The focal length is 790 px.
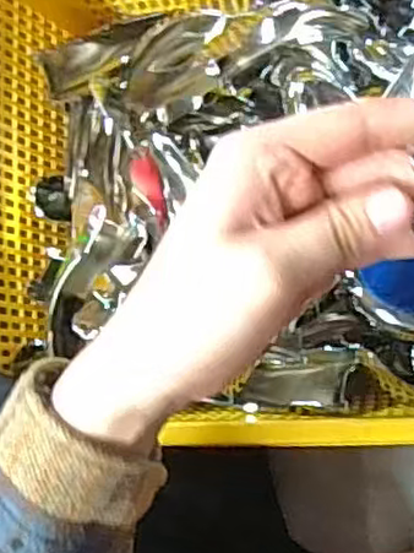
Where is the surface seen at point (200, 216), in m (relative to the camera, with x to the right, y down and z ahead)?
(-0.002, -0.020, 0.272)

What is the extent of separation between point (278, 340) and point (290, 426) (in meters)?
0.045

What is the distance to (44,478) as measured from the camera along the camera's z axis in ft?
0.937

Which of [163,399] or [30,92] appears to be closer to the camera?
[163,399]

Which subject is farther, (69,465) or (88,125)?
(88,125)

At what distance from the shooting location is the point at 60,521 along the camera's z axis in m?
0.291

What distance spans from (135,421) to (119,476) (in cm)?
2.4

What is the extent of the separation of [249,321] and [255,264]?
0.019 meters

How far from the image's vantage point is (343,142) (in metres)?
0.272

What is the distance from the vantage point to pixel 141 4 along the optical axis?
1.772ft

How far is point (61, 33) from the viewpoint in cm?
54.0

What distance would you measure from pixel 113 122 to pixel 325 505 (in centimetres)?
28.2

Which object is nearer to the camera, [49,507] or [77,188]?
[49,507]

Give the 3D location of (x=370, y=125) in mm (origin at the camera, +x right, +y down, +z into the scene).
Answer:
(56, -51, 269)

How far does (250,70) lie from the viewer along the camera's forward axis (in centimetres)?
51.2

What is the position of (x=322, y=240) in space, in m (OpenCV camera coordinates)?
(0.040, -0.012, 0.267)

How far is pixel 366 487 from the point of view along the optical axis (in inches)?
19.50

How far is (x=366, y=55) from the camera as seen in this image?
18.59 inches

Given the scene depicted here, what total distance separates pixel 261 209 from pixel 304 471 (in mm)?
276

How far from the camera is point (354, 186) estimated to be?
280 mm

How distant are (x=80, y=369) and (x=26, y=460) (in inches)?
1.47
